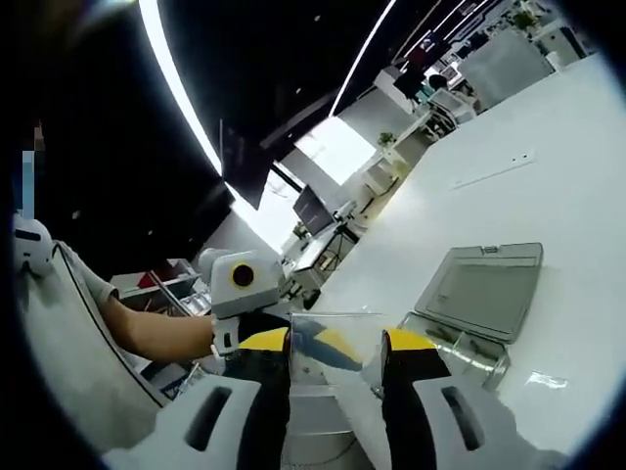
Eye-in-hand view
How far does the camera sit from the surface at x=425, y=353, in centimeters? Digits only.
7.2

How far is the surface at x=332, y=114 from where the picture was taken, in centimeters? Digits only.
473.8

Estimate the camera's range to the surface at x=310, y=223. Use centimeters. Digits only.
118.7

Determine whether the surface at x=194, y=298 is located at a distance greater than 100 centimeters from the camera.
yes

